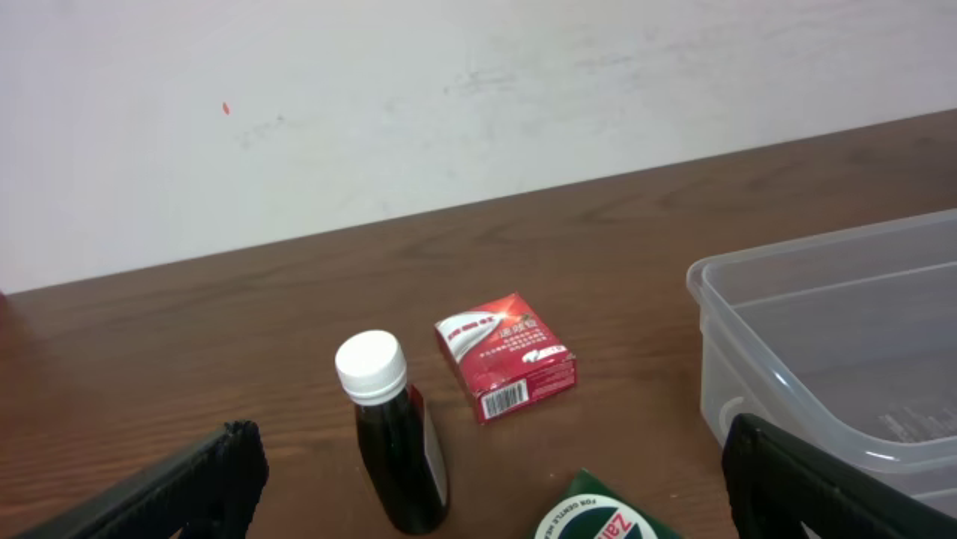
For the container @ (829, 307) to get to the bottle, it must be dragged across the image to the left.
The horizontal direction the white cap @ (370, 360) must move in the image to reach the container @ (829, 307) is right.
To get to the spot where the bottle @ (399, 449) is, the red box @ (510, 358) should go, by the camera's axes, 5.8 cm to the left, 2.8 cm down and 8.6 cm back.
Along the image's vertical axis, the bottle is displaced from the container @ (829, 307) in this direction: down.
